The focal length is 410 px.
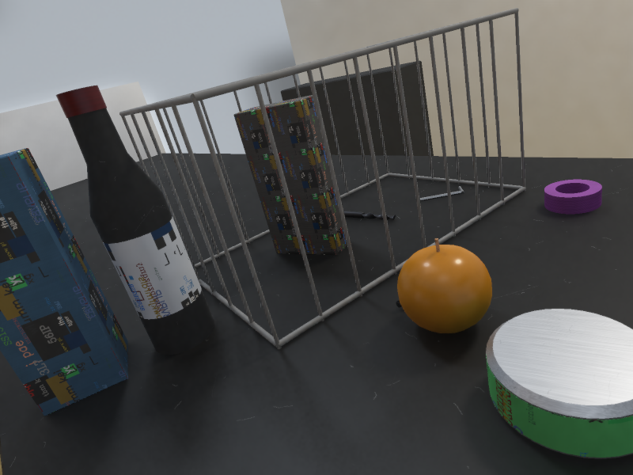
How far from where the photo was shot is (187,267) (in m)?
0.370

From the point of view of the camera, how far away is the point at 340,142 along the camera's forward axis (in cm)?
172.9

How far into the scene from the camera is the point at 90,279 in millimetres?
368

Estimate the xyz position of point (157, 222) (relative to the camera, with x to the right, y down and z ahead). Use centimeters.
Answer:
(-13.1, -1.3, 34.1)

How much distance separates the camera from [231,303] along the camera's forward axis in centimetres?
42.0

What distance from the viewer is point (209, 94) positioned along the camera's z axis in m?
0.271

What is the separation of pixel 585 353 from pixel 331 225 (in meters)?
0.286

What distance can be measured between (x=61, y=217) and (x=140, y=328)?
143mm

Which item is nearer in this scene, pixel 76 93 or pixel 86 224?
pixel 76 93

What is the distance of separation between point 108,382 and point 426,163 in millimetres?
586

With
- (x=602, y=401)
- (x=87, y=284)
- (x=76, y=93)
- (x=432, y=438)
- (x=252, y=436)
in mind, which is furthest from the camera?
(x=87, y=284)

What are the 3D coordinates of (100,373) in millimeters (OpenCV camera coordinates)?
(-181, 114, 348)

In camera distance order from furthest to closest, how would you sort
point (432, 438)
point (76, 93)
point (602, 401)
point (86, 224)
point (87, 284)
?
point (86, 224), point (87, 284), point (76, 93), point (432, 438), point (602, 401)

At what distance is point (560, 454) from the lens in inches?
8.32

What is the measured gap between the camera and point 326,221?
1.528 ft

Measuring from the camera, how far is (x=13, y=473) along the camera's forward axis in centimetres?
29.0

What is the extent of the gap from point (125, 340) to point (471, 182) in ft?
1.555

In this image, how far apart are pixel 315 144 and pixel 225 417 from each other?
27.4cm

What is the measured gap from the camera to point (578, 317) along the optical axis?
0.248 metres

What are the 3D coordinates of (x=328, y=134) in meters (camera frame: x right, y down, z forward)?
(0.052, -0.440, 1.760)

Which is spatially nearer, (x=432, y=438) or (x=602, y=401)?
(x=602, y=401)

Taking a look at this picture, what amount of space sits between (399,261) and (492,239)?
3.89 inches

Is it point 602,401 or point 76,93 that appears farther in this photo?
point 76,93
